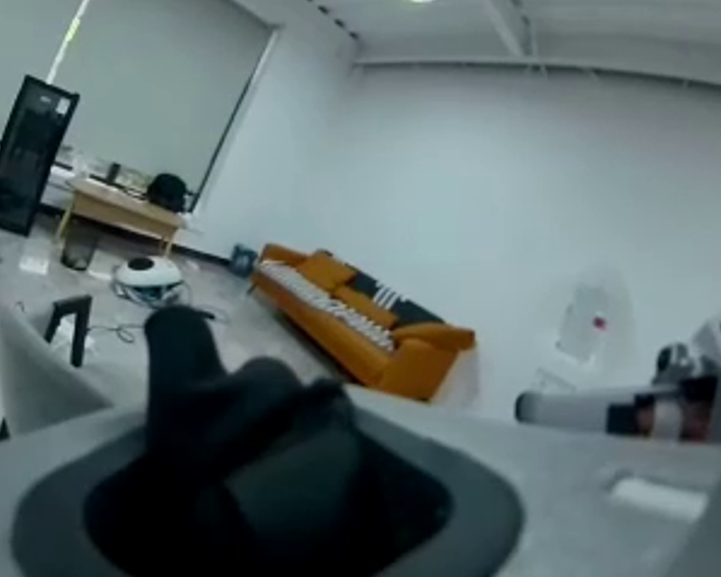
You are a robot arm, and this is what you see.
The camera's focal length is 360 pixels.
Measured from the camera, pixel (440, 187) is 287.9 cm away.
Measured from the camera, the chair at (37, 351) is 26.1 cm away.
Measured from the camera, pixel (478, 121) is 274.4 cm away.
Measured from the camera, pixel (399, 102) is 320.2 cm away.
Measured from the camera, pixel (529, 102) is 251.4 cm away.
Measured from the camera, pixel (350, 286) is 308.3 cm away.
